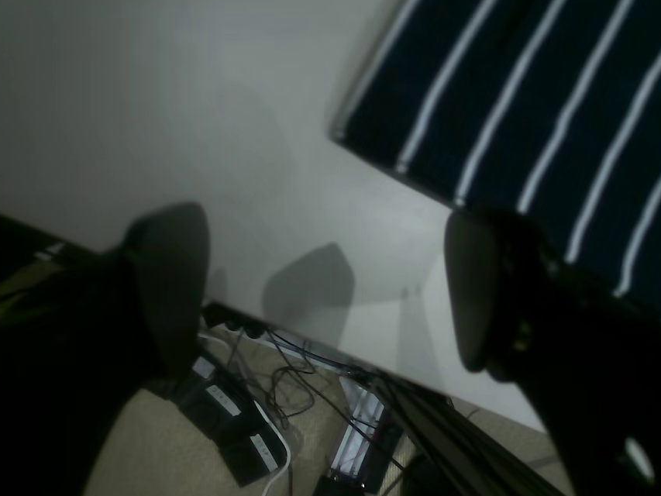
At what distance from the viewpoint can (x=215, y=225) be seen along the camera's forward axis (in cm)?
15.0

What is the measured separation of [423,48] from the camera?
15.9 cm

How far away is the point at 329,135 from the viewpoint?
156mm

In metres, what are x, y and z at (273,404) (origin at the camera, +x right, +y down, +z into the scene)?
(-0.109, 0.297, 0.797)

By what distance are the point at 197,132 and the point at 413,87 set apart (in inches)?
3.18

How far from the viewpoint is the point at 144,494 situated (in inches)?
30.30

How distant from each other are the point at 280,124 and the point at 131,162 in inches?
2.10

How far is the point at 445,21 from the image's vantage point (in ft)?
0.528

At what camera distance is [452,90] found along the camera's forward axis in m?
0.161

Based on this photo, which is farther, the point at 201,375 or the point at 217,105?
the point at 201,375

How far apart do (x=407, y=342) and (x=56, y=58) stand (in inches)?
6.25

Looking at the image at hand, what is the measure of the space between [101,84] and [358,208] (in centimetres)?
9.8

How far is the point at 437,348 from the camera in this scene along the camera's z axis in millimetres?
163

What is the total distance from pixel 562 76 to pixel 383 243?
0.333 ft

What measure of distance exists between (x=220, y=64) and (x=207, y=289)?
0.080 meters

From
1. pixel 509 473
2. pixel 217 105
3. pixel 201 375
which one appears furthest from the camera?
pixel 201 375

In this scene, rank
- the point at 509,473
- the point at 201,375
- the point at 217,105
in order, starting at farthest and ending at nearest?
the point at 201,375 > the point at 509,473 > the point at 217,105

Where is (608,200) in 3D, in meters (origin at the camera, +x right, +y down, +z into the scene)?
(0.117, -0.020, 0.176)

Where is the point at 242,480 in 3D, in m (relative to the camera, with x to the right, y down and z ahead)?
(-0.162, 0.432, 0.774)

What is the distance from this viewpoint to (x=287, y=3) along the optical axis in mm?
153

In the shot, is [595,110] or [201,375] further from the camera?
[201,375]

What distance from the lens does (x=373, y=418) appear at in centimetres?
82.3
